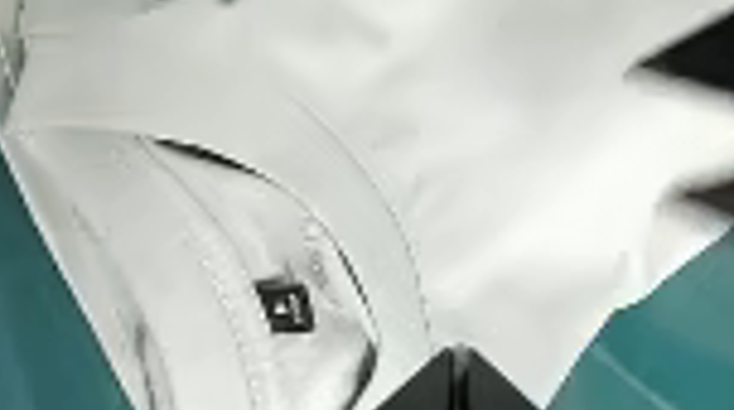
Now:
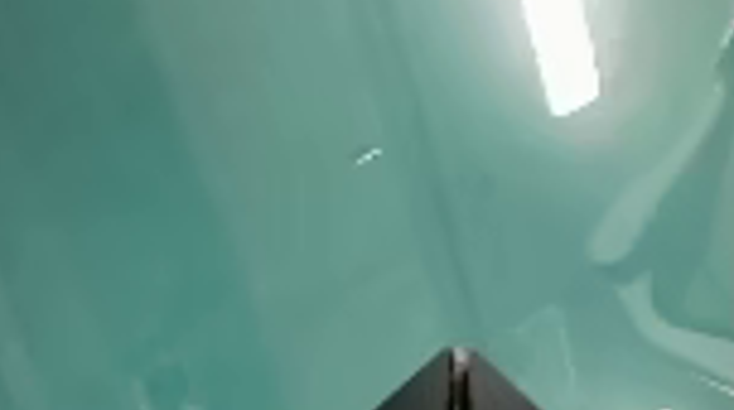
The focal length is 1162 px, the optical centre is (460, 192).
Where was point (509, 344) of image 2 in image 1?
out of view
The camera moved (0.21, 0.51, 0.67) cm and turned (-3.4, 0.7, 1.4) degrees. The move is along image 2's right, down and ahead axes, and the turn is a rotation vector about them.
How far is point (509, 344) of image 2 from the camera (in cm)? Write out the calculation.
Match in image 1: out of view, so can't triangulate
Depth by eye ≈ 44.8 cm
